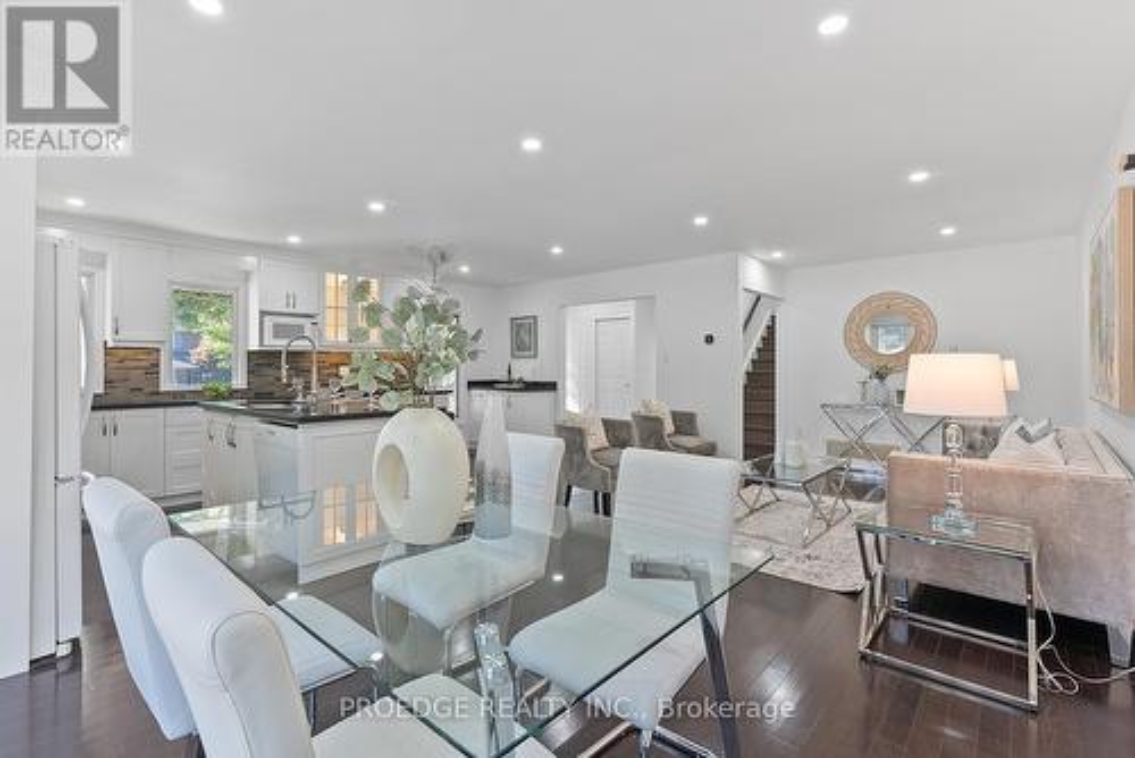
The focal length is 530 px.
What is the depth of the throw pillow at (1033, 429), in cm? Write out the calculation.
Edge pixels: (1016, 433), (1054, 428)
Physical size ≈ 23.8 cm
Size in pixels = sqrt((1054 - 1016)^2 + (433 - 428)^2) = 38 px
Distance from the camera = focal length * physical size / size in pixels = 530 * 23.8 / 38 = 331.9 cm
